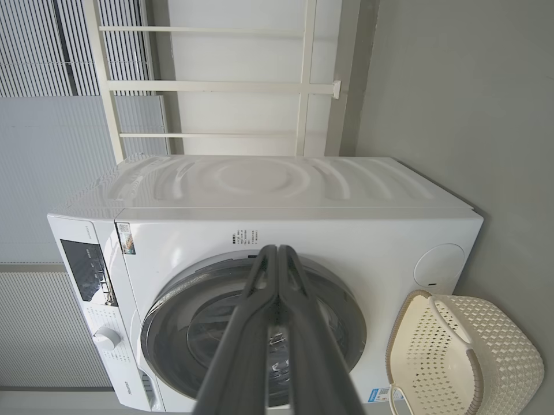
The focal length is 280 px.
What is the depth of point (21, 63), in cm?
111.1
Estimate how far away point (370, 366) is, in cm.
66.6
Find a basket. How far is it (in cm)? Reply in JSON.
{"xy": [473, 373], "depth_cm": 37.5}
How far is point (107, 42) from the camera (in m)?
1.063
